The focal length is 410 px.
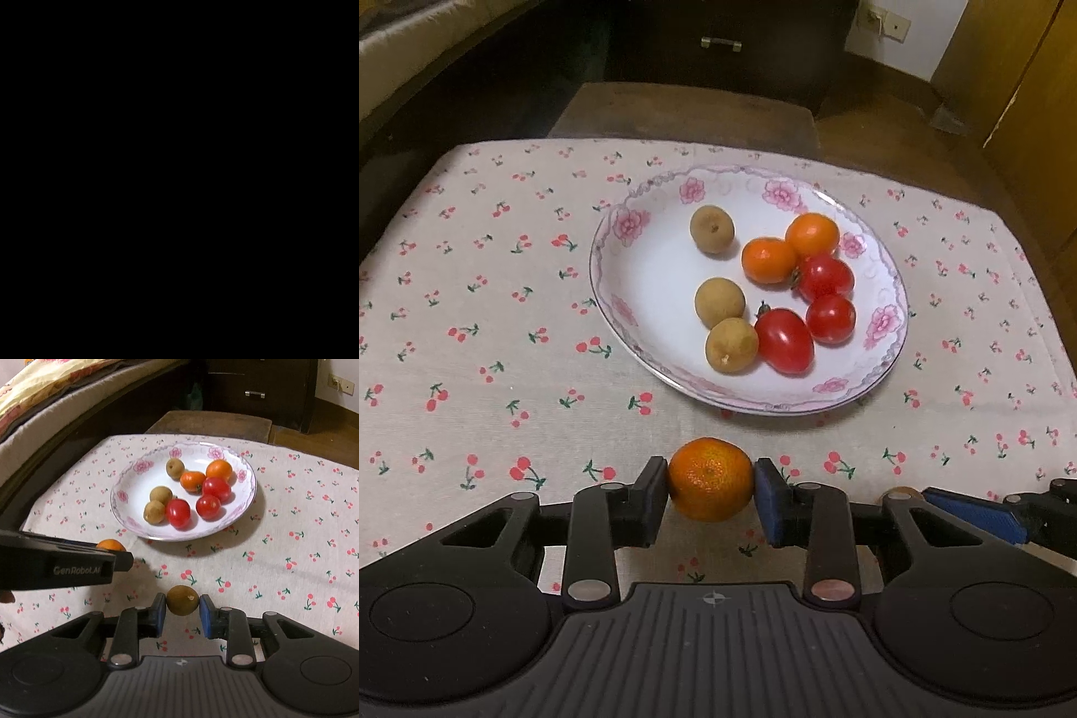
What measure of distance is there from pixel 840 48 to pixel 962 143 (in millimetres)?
479

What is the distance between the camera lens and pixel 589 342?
218 millimetres

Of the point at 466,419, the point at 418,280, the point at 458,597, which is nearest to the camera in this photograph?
the point at 458,597

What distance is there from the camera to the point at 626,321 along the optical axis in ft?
0.656

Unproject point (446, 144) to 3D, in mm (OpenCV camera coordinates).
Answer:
(-265, -214, 302)

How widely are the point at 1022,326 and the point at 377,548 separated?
47.8 centimetres

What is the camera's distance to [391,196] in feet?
0.775

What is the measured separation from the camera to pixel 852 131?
3.012 feet

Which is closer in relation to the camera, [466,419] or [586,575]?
[586,575]

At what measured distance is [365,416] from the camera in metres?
0.167

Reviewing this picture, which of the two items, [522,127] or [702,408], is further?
[522,127]

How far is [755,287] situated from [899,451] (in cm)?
13.0

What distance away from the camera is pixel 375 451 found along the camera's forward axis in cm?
16.1

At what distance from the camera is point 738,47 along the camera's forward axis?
2.456 ft

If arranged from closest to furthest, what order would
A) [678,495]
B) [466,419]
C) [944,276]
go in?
[678,495] → [466,419] → [944,276]

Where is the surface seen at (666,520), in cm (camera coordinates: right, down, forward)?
(-2.4, 7.5, 18.2)

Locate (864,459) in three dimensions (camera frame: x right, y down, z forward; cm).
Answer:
(8.0, 5.4, 21.2)

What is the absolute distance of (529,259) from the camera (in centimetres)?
24.1

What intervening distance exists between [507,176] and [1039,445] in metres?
0.462

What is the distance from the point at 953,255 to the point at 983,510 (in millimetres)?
252

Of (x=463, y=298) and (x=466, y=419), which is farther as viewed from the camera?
(x=463, y=298)

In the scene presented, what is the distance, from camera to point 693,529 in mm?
182

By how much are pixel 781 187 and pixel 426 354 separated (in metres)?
0.254
